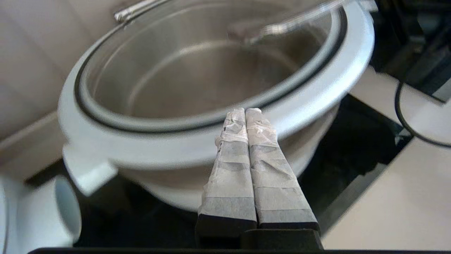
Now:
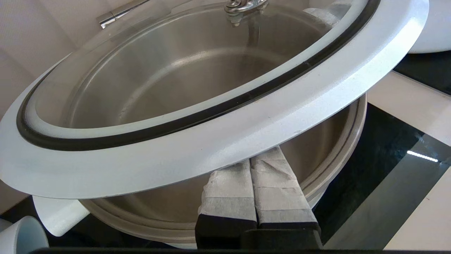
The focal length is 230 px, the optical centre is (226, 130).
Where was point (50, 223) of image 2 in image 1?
[85, 181]
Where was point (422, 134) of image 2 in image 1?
[390, 121]
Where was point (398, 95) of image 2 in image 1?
[373, 88]
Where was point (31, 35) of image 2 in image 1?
[54, 24]
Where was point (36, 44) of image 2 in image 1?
[57, 32]
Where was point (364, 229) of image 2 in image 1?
[337, 194]
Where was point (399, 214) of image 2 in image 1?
[365, 183]
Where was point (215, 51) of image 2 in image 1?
[218, 42]
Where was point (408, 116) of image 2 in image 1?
[380, 105]
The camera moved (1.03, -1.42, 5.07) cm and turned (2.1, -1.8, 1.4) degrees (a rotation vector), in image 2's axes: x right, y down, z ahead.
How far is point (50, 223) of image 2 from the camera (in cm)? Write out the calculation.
In image 1: (85, 181)
Lens distortion: small
Without the rotation = (85, 181) rotated by (-2.1, 1.8, -1.4) degrees = (95, 192)
Disparity in x = 95 - 50 = 45 px
Pixels from centre = 95 - 226 = -131 px
Depth = (focal length * move right - pixels from centre * move ahead) / disparity = (230 * 1.03 - (-131) * 5.07) / 45 = (236.9 - (-664.17)) / 45 = 901.07 / 45 = 20.0 cm
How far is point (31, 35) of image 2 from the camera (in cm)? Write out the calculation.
In image 1: (54, 24)
Lens distortion: small
Without the rotation = (54, 24) rotated by (-2.1, 1.8, -1.4) degrees = (65, 40)
Disparity in x = 65 - 31 = 34 px
Pixels from centre = 65 - 226 = -161 px
Depth = (focal length * move right - pixels from centre * move ahead) / disparity = (230 * 1.03 - (-161) * 5.07) / 34 = (236.9 - (-816.27)) / 34 = 1053.17 / 34 = 31.0 cm
